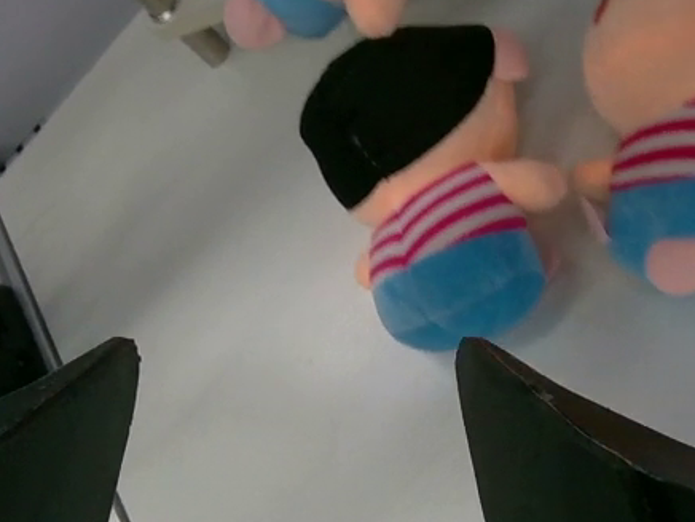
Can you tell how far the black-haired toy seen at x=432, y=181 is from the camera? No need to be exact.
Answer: 303 mm
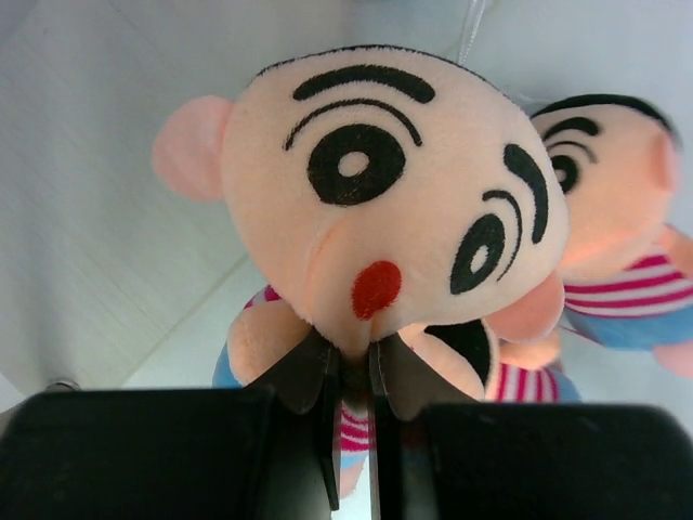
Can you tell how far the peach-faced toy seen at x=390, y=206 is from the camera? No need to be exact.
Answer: 101 mm
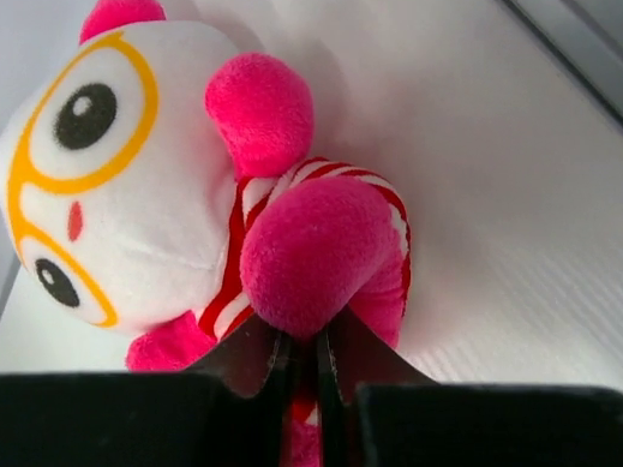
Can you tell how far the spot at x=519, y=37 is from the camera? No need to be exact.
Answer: 128 mm
